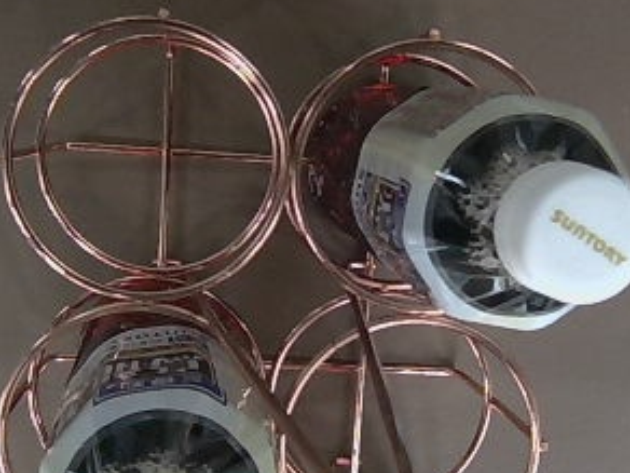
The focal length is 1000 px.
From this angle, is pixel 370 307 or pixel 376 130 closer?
pixel 376 130

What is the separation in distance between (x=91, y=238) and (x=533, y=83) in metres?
0.199

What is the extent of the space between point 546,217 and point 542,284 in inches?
0.59

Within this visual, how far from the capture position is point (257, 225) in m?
0.416

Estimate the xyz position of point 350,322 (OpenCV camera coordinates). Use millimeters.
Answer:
(15, 38, 435)

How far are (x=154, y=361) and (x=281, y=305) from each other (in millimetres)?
145

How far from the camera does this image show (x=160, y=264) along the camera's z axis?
426mm

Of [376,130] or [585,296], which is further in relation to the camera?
[376,130]

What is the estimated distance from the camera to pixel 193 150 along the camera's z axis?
423mm

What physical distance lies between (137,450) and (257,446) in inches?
1.31

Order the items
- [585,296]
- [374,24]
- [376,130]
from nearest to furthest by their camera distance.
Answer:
1. [585,296]
2. [376,130]
3. [374,24]

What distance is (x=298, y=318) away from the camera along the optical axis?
0.434 meters

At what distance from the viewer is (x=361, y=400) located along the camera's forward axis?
1.433 ft

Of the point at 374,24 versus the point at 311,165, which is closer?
the point at 311,165

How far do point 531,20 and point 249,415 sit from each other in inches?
9.19

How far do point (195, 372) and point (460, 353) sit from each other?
0.597 feet

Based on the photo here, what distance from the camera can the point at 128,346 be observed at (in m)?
0.315

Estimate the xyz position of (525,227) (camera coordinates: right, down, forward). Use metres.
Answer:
(0.046, -0.002, 0.220)

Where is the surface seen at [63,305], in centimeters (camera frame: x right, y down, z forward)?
(-10.7, 2.9, 42.8)

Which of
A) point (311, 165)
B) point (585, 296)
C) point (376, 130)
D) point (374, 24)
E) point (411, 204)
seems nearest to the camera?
point (585, 296)

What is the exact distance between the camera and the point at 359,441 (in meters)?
0.440

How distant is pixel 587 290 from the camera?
222 millimetres

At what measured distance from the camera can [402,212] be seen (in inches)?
10.38
